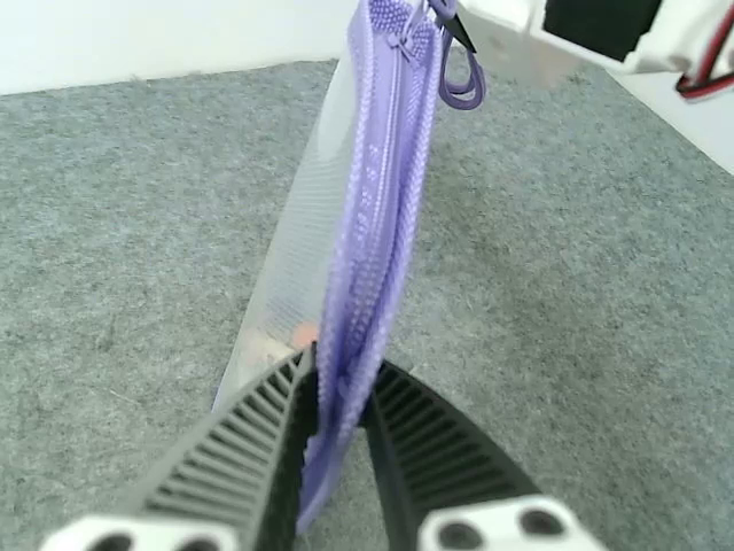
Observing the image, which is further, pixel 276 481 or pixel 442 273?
pixel 442 273

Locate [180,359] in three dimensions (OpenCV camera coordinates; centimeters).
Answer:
(-10.7, 4.8, 30.0)

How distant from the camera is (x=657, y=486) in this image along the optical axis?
0.320 m

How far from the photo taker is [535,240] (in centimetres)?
43.4

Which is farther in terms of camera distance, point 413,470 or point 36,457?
point 36,457

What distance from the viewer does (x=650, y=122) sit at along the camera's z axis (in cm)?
60.8

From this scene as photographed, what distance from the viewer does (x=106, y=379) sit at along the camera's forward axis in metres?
0.284

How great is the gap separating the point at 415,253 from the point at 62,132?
27.8 centimetres

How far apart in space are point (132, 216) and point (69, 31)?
161mm

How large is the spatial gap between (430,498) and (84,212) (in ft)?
1.109

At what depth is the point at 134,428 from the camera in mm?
271

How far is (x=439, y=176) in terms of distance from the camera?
45.7 cm

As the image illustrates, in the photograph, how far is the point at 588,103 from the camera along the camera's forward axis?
59.9 centimetres

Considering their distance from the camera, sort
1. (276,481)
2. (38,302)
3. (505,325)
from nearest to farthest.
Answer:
(276,481) < (38,302) < (505,325)

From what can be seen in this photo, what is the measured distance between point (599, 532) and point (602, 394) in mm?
92

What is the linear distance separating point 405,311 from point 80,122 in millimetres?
286

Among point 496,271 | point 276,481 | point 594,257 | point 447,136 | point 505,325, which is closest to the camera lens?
point 276,481

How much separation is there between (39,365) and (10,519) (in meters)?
0.078

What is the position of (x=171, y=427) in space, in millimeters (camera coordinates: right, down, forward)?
(-103, 81, 276)

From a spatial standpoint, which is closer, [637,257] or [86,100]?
[86,100]

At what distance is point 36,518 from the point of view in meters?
0.238

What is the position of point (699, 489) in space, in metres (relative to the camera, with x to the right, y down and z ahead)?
(0.210, 0.134, 0.325)

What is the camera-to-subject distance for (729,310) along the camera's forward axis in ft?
1.425
